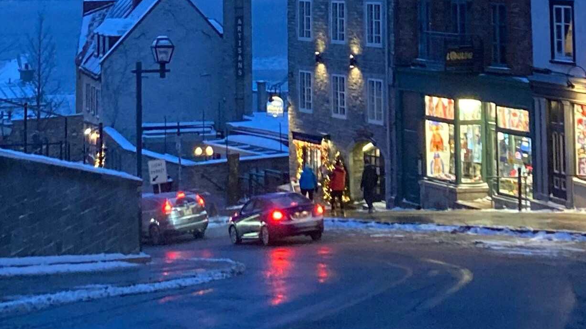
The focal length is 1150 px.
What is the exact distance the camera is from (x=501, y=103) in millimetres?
36360

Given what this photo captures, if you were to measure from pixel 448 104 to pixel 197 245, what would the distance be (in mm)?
11243

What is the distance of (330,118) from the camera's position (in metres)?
45.3

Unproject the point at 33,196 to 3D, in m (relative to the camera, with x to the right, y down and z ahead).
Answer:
(-4.05, 0.51, 17.91)

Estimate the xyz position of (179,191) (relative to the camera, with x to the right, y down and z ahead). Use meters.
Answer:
(-3.41, 0.83, 34.58)

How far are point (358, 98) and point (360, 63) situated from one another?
1.32 metres

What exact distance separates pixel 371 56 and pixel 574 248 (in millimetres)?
20923

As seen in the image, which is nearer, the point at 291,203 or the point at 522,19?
the point at 291,203

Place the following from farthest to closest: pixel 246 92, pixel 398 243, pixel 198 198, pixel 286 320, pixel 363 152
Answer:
1. pixel 246 92
2. pixel 363 152
3. pixel 198 198
4. pixel 398 243
5. pixel 286 320

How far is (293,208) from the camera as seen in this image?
28.3 m

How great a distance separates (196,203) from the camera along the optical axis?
111ft

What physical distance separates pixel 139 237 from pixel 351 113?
2176cm

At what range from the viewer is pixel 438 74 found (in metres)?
38.8

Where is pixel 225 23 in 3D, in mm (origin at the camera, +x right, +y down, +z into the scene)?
(-3943, -8242, 66950)

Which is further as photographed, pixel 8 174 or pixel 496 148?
pixel 496 148

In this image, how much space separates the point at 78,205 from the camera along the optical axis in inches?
781

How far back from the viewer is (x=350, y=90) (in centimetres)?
4391

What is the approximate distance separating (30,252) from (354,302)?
6.17 m

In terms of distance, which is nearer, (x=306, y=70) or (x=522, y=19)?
(x=522, y=19)

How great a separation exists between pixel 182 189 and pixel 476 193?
13.8 m

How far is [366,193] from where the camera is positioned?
3805cm

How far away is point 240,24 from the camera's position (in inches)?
2623

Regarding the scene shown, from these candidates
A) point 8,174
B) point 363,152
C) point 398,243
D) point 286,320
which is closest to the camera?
point 286,320
